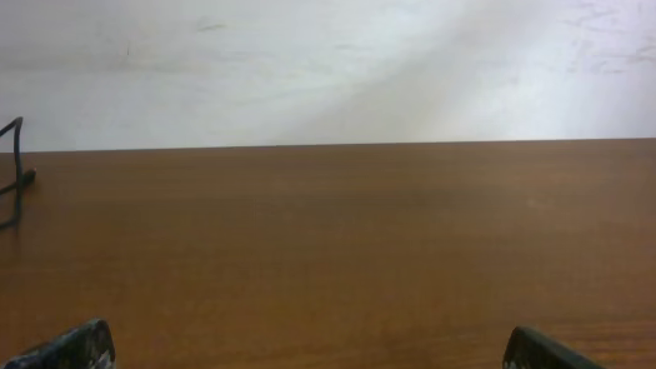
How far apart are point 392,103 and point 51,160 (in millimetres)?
500

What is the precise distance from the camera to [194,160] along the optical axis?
0.573 meters

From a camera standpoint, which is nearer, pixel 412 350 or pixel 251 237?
pixel 412 350

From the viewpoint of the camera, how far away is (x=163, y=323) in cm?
31.2

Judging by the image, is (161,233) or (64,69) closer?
(161,233)

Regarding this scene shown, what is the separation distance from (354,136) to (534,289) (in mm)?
359

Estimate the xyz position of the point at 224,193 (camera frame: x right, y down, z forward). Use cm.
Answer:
(-12.8, 1.1, 49.7)

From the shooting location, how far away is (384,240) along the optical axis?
423 millimetres

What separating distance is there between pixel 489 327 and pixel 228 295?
217mm

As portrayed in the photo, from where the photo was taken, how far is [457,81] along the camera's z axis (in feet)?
2.060

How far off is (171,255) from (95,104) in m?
0.311

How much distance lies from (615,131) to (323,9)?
1.798 feet

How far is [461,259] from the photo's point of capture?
401 mm

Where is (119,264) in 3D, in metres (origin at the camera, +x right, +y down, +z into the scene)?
(-0.196, 0.075, 0.371)

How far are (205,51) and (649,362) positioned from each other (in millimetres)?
573

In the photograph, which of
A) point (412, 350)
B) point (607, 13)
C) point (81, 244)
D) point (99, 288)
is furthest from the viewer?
point (607, 13)

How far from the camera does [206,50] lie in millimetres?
555

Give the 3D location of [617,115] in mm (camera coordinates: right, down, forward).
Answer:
(489, -116, 697)

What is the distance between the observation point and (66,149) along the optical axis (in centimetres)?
58.9

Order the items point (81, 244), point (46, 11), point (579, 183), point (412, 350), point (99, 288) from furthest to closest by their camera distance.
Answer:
point (579, 183)
point (46, 11)
point (81, 244)
point (99, 288)
point (412, 350)

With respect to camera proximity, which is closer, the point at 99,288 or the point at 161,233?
the point at 99,288

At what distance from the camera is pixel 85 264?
0.368m

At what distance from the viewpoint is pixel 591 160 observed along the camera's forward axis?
2.064ft
